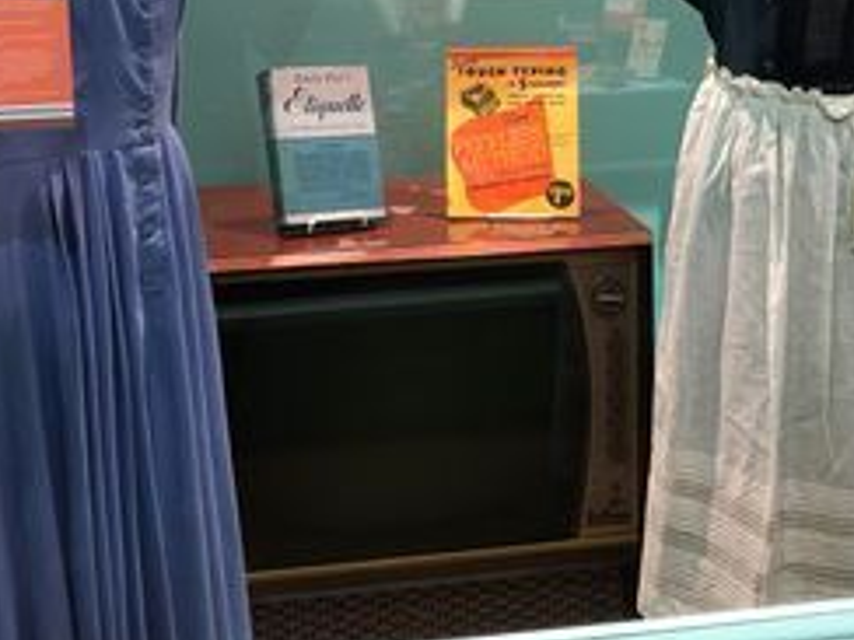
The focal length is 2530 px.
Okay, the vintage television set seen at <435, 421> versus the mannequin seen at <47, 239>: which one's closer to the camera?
The mannequin.

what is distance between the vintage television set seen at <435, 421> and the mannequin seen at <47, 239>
91.3 cm.

